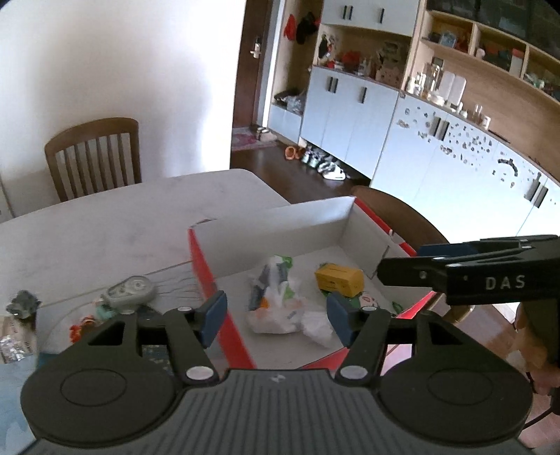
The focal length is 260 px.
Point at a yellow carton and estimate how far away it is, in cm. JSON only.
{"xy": [338, 278], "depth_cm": 34.0}
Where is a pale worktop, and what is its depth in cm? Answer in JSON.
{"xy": [104, 224], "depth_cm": 41.5}
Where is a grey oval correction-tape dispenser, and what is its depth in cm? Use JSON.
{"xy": [131, 291], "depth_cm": 30.5}
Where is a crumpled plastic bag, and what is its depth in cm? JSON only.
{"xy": [276, 304], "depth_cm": 30.2}
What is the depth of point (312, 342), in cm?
30.7
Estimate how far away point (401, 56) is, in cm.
157.0
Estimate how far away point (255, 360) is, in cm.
28.1
